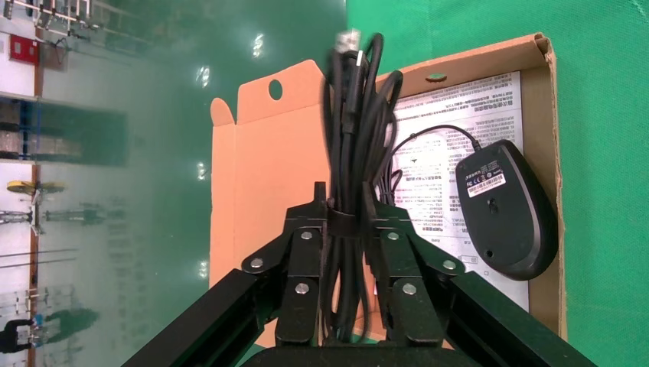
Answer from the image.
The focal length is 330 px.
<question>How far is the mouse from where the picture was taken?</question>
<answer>0.254 metres.</answer>
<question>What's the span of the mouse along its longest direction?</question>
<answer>0.106 metres.</answer>
